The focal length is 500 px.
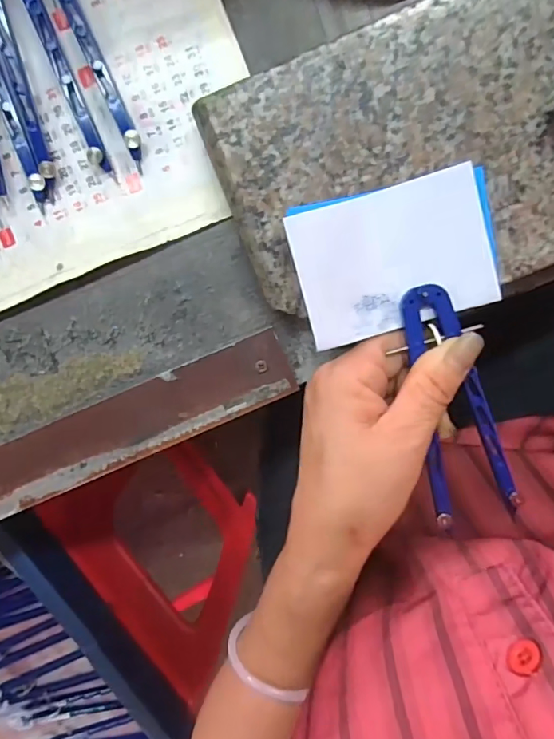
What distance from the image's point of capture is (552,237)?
0.240 metres

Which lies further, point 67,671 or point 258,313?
point 67,671

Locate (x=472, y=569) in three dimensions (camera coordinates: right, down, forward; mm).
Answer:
(89, 91, 228)

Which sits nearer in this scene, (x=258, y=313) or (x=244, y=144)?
(x=244, y=144)

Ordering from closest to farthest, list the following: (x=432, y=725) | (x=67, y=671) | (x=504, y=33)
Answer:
1. (x=432, y=725)
2. (x=504, y=33)
3. (x=67, y=671)

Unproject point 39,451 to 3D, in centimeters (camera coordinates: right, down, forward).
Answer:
(-13.0, 4.5, 27.6)

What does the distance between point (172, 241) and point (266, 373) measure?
0.273 feet

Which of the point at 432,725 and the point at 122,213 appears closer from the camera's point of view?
the point at 432,725

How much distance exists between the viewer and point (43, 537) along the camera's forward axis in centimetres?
43.7

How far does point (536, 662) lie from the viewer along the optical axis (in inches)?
7.05

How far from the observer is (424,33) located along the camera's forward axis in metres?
0.224

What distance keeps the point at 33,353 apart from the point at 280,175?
0.158m

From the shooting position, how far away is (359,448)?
0.717ft

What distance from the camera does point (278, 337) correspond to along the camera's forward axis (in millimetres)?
267

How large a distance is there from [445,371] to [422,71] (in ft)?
0.446

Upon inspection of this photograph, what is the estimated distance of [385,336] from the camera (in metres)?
0.243

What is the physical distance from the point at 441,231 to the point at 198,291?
12.5cm

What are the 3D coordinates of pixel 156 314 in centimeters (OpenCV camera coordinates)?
(-6.4, -2.9, 26.7)

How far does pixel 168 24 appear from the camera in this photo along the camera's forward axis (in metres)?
0.243

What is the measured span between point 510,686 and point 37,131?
1.027 ft

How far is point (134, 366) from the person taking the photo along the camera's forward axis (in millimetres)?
271

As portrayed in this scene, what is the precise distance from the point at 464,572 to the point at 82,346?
220 mm

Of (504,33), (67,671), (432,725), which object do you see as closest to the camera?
(432,725)
